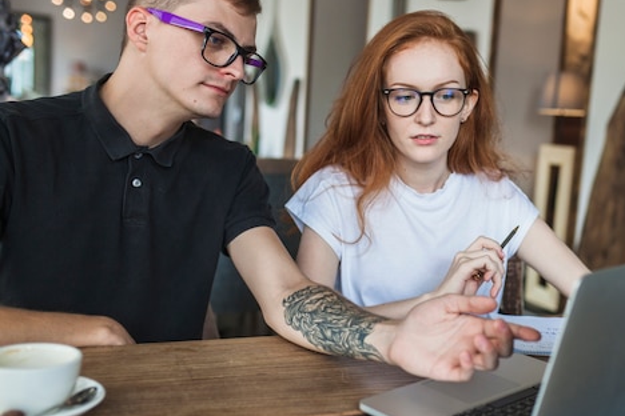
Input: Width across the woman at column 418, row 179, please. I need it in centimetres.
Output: 42.6 cm
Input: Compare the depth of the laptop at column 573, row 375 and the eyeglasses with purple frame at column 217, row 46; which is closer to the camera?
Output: the laptop
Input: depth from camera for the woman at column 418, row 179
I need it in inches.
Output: 76.2 in
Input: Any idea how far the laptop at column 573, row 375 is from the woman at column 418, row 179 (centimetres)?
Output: 79.1 cm
